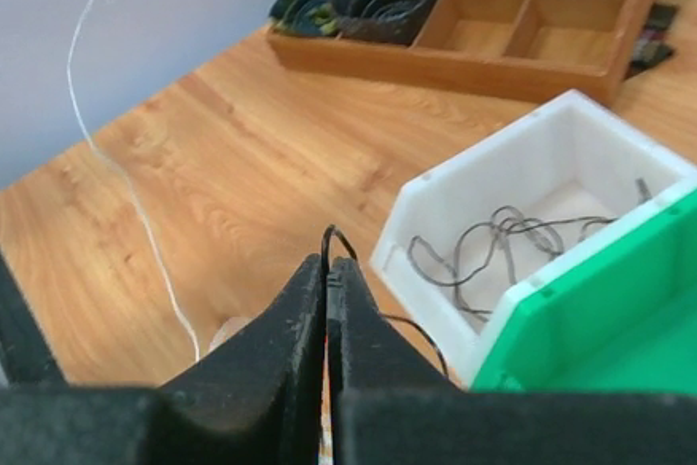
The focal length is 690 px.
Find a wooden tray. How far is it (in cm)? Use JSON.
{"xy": [527, 37], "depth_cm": 62.1}
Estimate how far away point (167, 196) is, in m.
0.64
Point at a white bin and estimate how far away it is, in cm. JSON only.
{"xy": [570, 164], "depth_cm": 50.4}
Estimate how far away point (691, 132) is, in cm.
52.7
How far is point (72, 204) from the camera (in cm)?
66.6
